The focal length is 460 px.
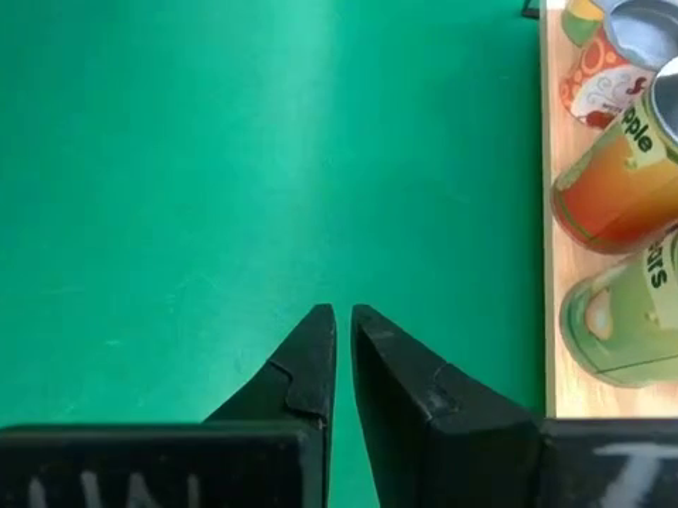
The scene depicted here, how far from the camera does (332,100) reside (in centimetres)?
39.5

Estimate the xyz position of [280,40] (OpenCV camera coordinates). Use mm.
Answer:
(-54, -197, 419)

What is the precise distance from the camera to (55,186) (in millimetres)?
351

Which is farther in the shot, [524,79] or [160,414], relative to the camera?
[524,79]

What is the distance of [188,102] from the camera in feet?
1.273

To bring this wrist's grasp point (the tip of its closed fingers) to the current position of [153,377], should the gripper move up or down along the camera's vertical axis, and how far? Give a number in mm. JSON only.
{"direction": "down", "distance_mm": 66}

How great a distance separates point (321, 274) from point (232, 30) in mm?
254

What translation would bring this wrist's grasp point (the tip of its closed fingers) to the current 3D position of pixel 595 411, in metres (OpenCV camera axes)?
(0.141, 0.070, 0.159)

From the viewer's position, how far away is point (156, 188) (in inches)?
13.99

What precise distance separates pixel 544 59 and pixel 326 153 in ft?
0.614

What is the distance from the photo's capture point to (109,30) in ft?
1.361

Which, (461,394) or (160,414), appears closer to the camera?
(461,394)

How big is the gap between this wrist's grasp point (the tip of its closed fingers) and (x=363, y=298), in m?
0.223

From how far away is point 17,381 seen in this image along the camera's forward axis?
0.296 meters

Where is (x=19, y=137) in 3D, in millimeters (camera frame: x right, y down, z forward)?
(-269, -98, 366)

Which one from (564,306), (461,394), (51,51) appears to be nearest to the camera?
(461,394)

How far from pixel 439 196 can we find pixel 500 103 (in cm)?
10.9

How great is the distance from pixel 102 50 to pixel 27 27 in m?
0.083

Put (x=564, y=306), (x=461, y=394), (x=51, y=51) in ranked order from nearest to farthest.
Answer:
(x=461, y=394), (x=564, y=306), (x=51, y=51)

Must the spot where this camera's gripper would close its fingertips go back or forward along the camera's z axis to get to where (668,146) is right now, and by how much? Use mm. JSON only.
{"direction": "forward", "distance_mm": 111}

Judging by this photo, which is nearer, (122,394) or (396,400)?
(396,400)

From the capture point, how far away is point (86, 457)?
0.035 m

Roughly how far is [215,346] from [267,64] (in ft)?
0.830

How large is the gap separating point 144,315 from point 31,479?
0.306m

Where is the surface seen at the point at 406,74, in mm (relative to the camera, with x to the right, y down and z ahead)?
(58, -159, 410)

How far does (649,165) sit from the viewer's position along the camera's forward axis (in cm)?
23.5

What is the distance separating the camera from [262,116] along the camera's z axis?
1.266ft
